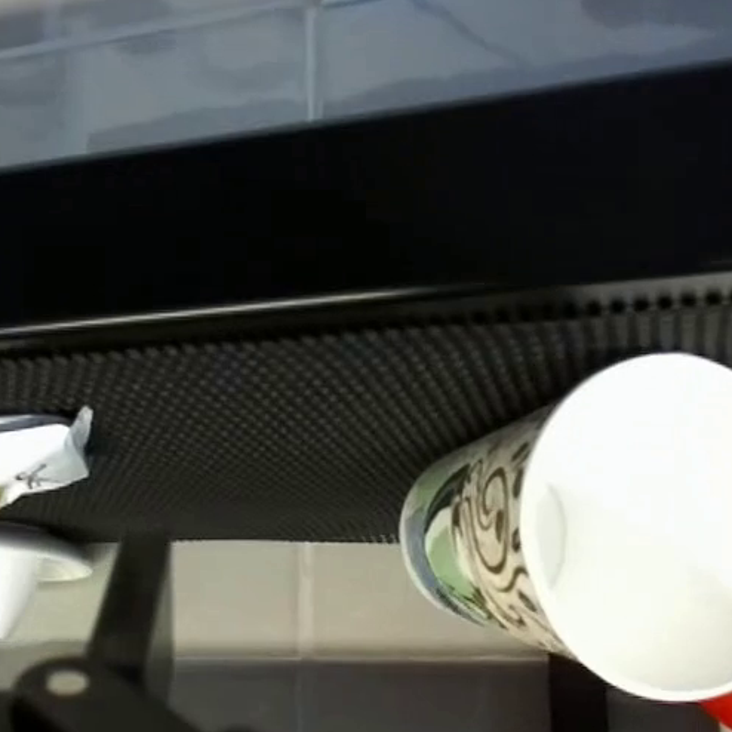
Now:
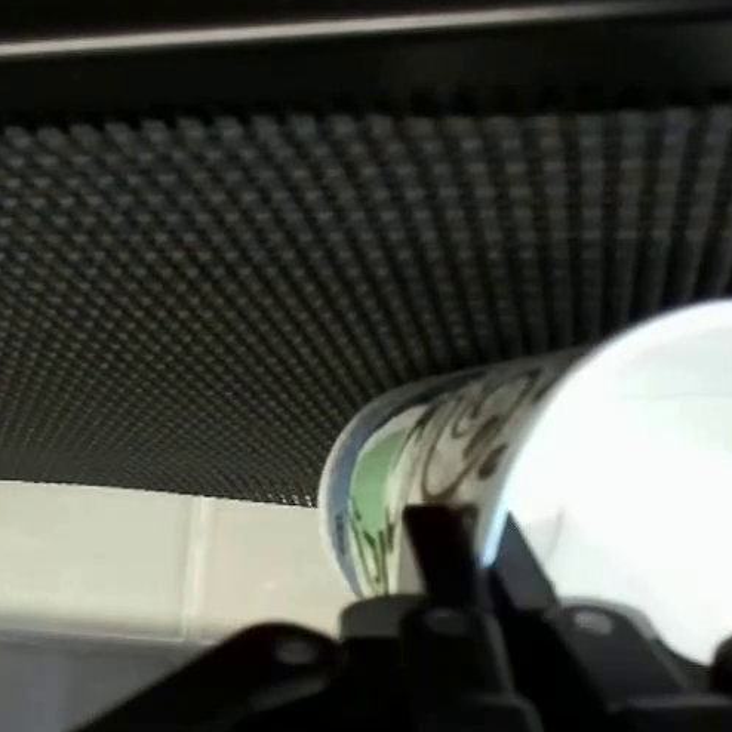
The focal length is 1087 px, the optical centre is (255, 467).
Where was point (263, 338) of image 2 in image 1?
[372, 430]
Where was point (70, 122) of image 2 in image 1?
[275, 334]
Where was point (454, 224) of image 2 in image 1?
[497, 364]
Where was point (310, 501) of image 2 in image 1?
[393, 537]
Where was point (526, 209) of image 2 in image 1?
[540, 354]
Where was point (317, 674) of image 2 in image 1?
on the gripper
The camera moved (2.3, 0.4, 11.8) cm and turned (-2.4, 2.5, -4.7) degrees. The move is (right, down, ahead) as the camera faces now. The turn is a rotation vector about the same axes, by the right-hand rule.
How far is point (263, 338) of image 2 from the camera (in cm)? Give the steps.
Same point in image 1: (372, 430)
Lens distortion: small
Without the rotation = (372, 430) rotated by (2.4, -2.5, 4.7) degrees = (329, 392)
Shift in x = 329 - 263 = 66 px
Pixels from centre = 329 - 255 = 74 px
Depth = (focal length × move right - pixels from centre × move ahead) / shift = (1087 × 2.3 - 74 × 11.8) / 66 = (2500.1 - 873.2) / 66 = 1626.9 / 66 = 24.7 cm
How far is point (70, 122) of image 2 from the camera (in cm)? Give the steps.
Same point in image 1: (275, 334)
Lens distortion: small
Without the rotation = (275, 334) rotated by (2.4, -2.5, 4.7) degrees = (240, 288)
Shift in x = 240 - 70 = 170 px
Pixels from centre = 240 - 255 = -15 px
Depth = (focal length × move right - pixels from centre × move ahead) / shift = (1087 × 2.3 - (-15) × 11.8) / 170 = (2500.1 - (-177)) / 170 = 2677.1 / 170 = 15.7 cm
